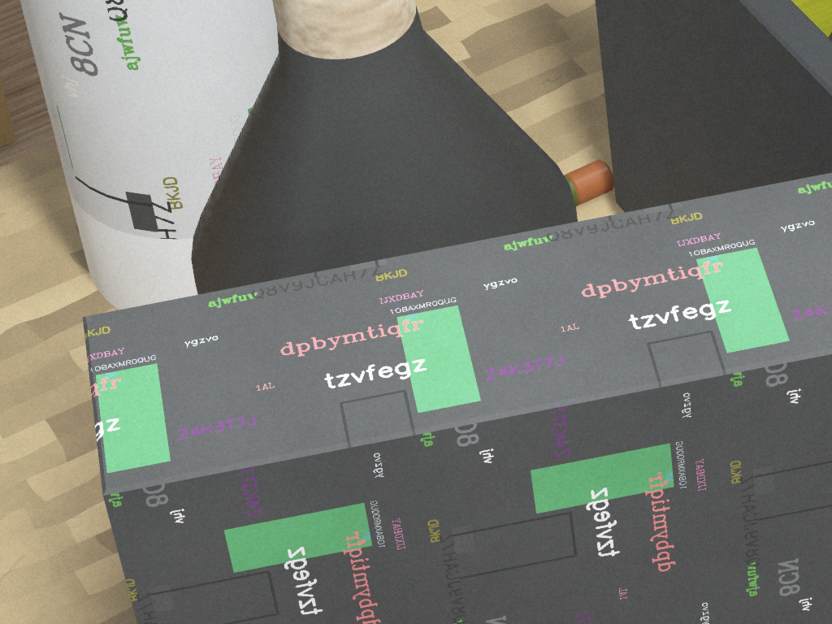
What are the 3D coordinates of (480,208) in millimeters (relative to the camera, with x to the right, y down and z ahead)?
(14, -22, 707)

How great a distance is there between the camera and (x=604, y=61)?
3.380 feet

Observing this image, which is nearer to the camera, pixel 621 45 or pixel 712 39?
pixel 712 39

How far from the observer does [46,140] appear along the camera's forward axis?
8.279 ft

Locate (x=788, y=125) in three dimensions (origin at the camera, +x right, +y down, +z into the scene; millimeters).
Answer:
(104, -52, 910)

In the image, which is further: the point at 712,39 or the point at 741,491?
the point at 712,39

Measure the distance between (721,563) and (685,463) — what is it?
0.101ft

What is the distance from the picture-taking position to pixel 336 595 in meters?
0.641

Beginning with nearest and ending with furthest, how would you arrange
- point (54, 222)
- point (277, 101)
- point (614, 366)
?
point (614, 366) → point (277, 101) → point (54, 222)

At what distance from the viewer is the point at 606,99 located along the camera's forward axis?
1.043 m

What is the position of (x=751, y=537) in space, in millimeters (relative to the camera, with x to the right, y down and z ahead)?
(66, 45, 648)

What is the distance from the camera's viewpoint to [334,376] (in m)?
0.627

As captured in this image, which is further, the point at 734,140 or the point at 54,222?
the point at 54,222

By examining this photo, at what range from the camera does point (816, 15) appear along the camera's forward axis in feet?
3.443

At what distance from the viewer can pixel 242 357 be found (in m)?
0.634

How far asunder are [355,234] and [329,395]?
0.083 metres

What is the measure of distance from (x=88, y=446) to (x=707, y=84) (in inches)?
9.12

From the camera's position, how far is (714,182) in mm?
981

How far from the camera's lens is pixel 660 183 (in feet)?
3.368

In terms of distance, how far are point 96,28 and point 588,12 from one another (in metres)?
0.240

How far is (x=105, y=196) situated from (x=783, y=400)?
1.481ft

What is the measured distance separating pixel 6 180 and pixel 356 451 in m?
0.541

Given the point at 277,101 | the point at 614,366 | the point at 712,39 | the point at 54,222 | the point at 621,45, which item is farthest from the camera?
the point at 54,222
